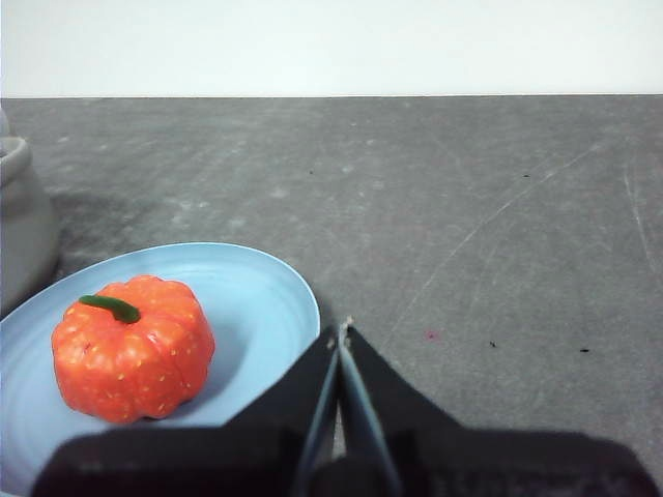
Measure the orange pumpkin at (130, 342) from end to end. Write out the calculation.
Actual size ≈ 7.6 cm
Endpoints: (114, 283), (150, 416)
Size in the image = √((150 - 114)² + (416 - 283)²) = 138 px
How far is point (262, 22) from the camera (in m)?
0.694
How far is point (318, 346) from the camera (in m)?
0.111
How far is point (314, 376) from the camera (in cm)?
9.6
